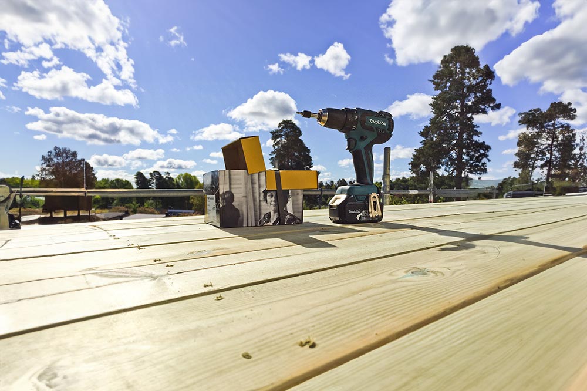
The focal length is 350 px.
1. Would you say the drill battery pack at (x=356, y=205) is wider than 33 millimetres? Reply YES or NO.
YES
2. wondering how long the drill battery pack at (x=356, y=205) is
Write numbers in words.
one hundred fifteen millimetres
3. Quick check: width of the open cardboard box at (x=254, y=189)? Write numbers in words.
one hundred eighty-two millimetres
4. Longest side of the yellow box flap at (x=293, y=179) — how long? Write numbers in words.
one hundred seven millimetres
